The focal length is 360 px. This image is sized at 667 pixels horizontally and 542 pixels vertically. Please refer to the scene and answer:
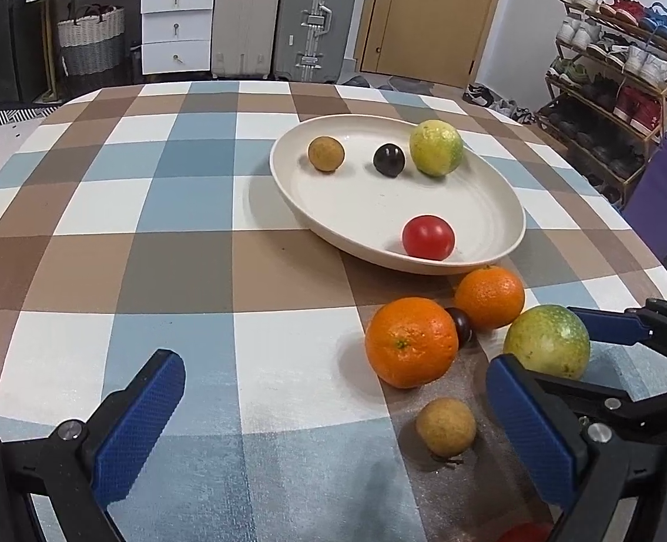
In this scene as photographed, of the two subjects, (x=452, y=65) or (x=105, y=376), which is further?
(x=452, y=65)

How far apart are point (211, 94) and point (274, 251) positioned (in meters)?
0.299

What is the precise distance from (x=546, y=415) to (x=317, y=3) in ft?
6.290

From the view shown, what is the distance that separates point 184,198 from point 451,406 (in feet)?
0.743

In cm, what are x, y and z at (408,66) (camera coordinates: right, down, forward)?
(56.4, -151.9, 234.5)

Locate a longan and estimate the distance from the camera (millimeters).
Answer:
[444,425], 140 millimeters

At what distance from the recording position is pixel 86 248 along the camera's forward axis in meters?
0.201

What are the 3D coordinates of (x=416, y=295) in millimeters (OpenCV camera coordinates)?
(52, 16, 225)

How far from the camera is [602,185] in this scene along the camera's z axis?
1.340m

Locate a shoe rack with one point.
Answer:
(614, 74)

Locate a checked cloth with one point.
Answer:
[180,245]

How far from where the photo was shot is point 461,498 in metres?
0.137

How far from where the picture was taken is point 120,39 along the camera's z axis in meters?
1.327

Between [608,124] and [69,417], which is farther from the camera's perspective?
[608,124]

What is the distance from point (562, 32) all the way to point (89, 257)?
207.0 centimetres

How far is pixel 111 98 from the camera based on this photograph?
372 millimetres

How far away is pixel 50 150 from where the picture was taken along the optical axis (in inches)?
10.77

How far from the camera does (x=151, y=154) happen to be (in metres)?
0.289

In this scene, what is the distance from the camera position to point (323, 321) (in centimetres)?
19.9
